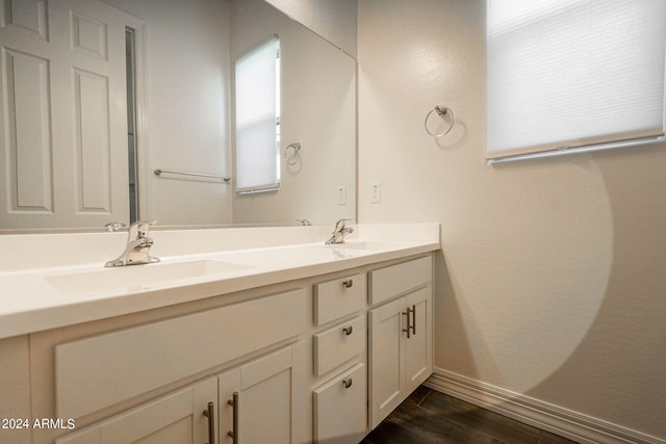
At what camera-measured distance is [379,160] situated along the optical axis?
1.84 m

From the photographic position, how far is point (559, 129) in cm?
127

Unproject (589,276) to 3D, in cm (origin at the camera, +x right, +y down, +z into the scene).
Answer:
(100, 21, 123)

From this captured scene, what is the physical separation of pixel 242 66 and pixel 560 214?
1.46 meters

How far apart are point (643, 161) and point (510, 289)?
0.67 metres

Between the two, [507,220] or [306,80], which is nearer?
[507,220]

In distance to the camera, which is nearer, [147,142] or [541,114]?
[147,142]

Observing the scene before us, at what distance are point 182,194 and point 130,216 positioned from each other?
7.6 inches

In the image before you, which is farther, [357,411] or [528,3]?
[528,3]

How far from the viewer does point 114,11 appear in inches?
39.6

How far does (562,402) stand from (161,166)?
5.98 ft

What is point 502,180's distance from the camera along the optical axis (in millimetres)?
1421

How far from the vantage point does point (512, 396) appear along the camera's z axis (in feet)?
4.60

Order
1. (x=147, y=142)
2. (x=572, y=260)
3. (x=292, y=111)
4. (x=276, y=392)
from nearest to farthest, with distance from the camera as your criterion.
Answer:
(x=276, y=392) → (x=147, y=142) → (x=572, y=260) → (x=292, y=111)

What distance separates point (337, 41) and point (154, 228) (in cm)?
145

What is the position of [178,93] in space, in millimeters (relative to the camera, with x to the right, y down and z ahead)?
(-564, -471, 1152)

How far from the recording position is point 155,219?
103 centimetres

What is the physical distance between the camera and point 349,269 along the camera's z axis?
108 centimetres

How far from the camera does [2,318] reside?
17.2 inches

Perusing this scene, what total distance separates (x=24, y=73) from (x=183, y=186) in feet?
1.65

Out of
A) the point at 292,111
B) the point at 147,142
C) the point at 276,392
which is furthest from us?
the point at 292,111

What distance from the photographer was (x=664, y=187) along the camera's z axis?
1093 millimetres

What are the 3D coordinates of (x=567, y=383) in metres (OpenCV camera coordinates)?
(0.96, 0.66, 1.29)
